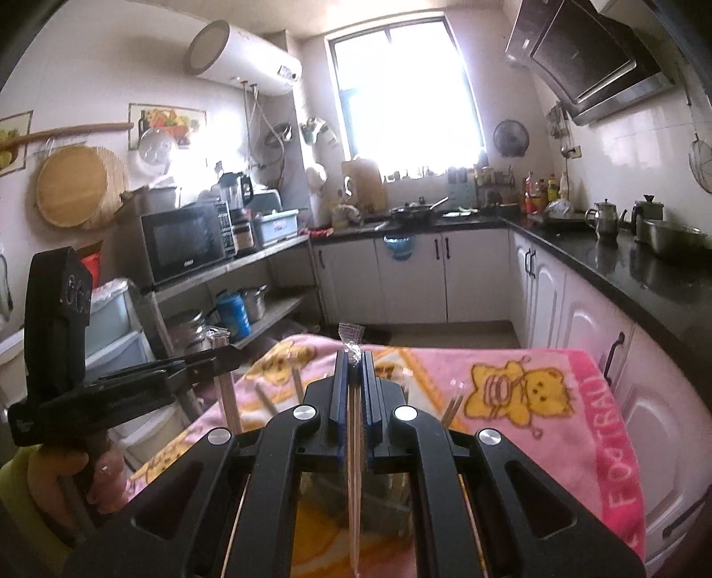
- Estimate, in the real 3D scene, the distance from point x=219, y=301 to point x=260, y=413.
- 33.1 in.
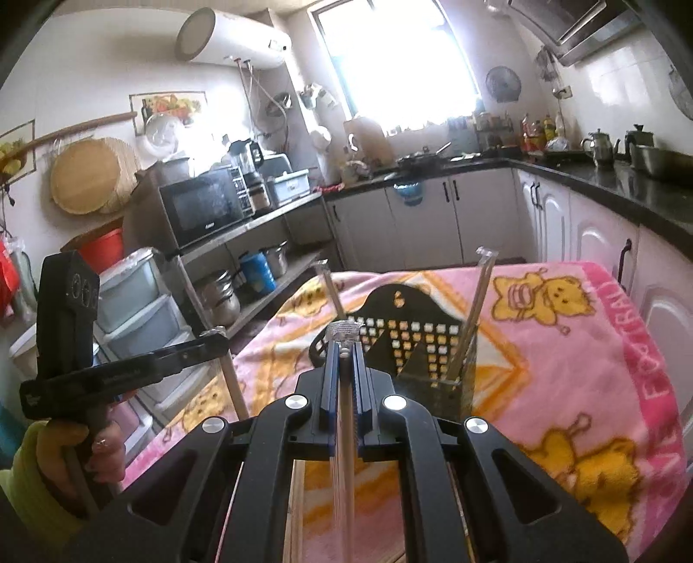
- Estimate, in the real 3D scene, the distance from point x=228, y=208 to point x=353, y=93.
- 67.3 in.
